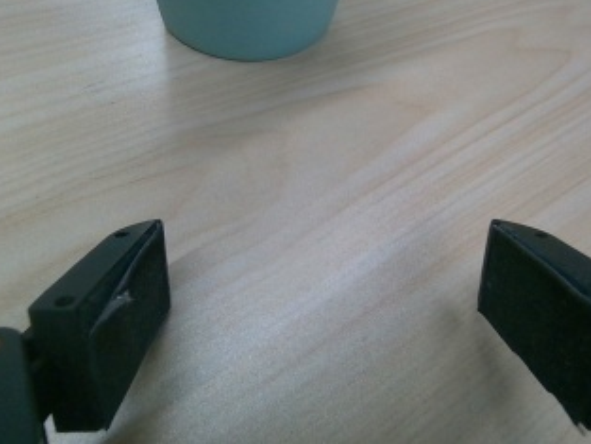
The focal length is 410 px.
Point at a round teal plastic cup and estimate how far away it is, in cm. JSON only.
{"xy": [248, 25], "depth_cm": 13.7}
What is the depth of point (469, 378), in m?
0.103
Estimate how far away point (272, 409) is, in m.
0.095
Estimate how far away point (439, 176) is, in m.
0.134
